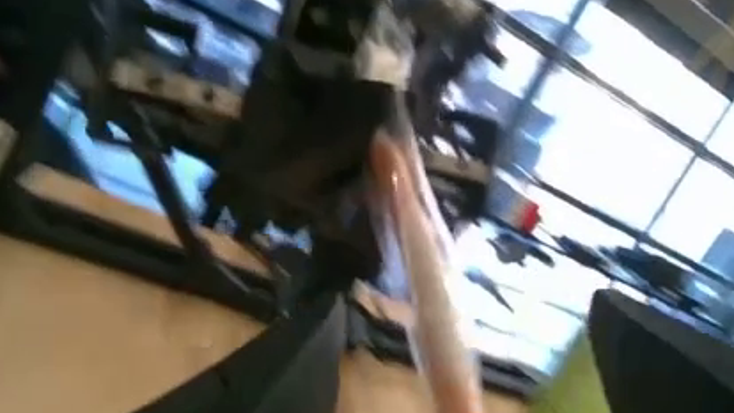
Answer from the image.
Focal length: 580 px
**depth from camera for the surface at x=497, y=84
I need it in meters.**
3.750 meters

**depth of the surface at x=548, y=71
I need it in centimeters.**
372.5 centimeters

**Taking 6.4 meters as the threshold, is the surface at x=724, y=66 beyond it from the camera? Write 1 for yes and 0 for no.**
0

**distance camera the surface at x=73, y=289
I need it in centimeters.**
55.8 centimeters

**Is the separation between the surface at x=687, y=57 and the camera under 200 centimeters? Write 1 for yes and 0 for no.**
0

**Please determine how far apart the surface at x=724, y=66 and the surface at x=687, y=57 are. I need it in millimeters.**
266 millimeters

